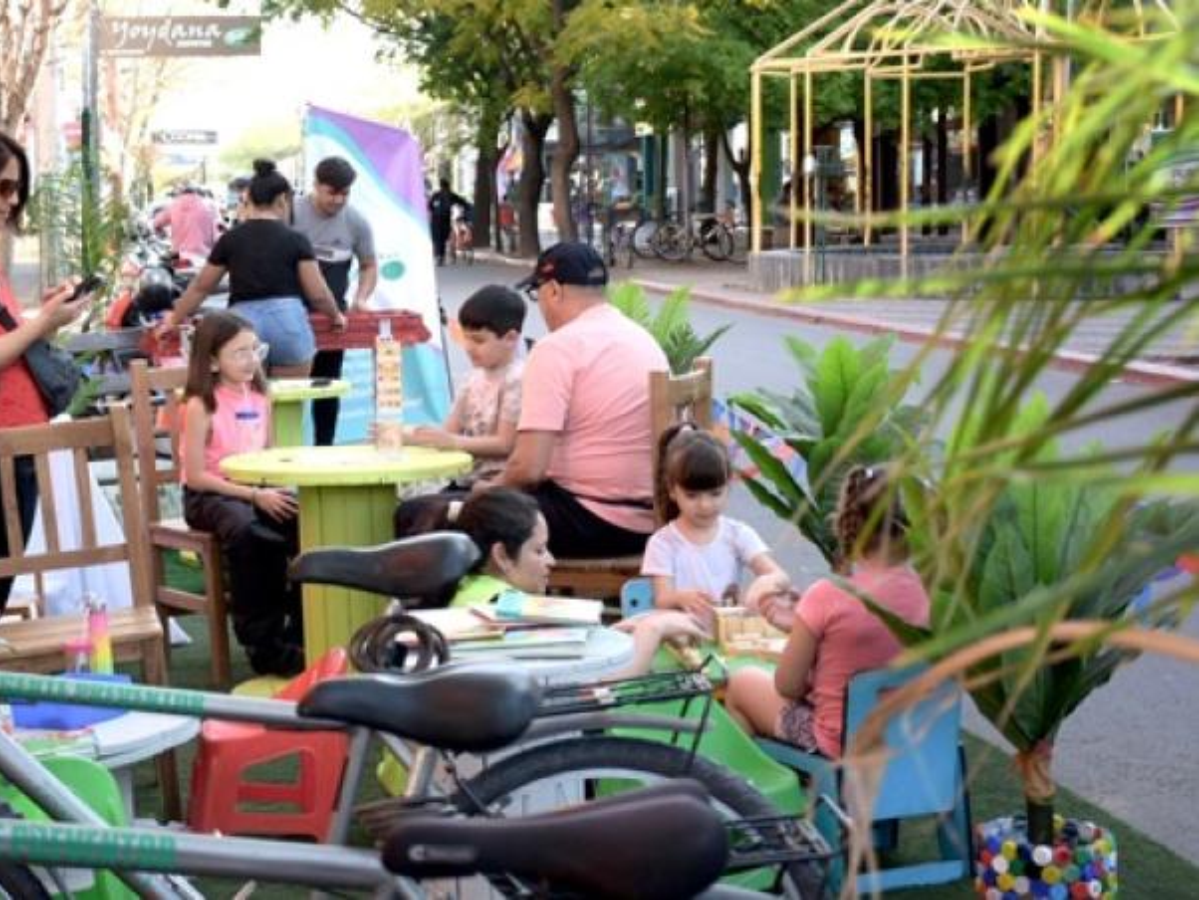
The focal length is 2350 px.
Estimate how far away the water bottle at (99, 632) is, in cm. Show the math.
Opposite edges: (97, 598), (101, 675)
Real span ≈ 19.0 cm
Span in the image = √((101 − 97)² + (675 − 598)²) = 77 px
Depth = focal length × real span ÷ span in the image = 2350 × 19.0 ÷ 77 = 579.9 cm
